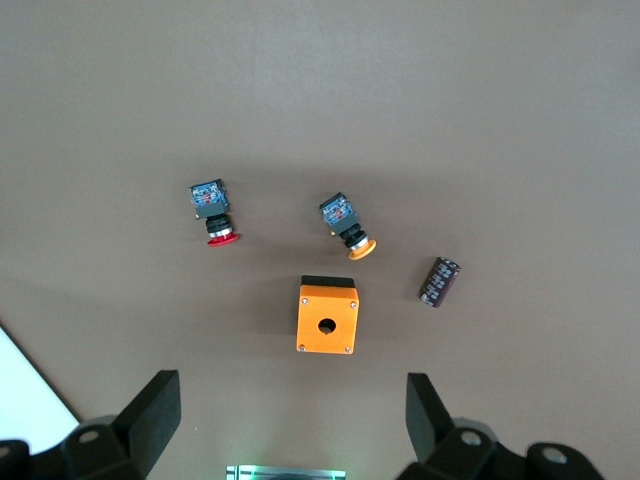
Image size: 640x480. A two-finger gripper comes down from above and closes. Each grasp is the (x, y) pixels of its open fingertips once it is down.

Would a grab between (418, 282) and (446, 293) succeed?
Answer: Yes

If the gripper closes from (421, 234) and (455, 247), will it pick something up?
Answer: No

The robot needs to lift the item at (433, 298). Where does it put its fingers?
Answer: [[416, 268], [461, 287]]

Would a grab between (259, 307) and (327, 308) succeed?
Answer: No

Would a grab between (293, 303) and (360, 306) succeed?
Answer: Yes

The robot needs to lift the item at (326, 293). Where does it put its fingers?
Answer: [[291, 311], [360, 315]]

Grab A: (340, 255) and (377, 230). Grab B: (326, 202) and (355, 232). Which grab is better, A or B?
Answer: A

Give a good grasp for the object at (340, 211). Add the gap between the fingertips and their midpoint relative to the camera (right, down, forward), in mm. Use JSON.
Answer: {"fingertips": [[325, 236], [366, 212]], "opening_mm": 60, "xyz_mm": [29, -21, 492]}

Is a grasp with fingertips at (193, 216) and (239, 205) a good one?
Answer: Yes

